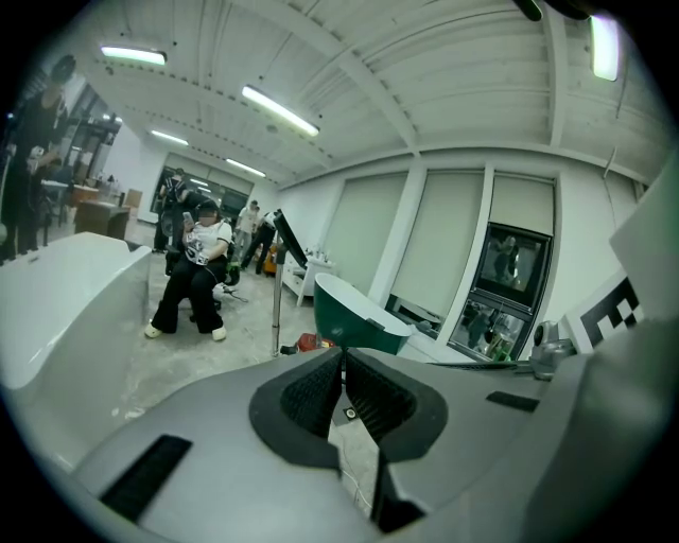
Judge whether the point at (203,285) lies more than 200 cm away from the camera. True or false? False
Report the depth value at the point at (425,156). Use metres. Estimated at 1.846 m.
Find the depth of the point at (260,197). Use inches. It's roughly 187.4 in from the lens.
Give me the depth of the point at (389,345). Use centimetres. Approximately 135.1 cm.
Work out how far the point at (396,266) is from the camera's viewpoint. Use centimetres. Roughly 204.3 cm from the viewpoint.
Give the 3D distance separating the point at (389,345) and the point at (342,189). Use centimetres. ~309.7 cm
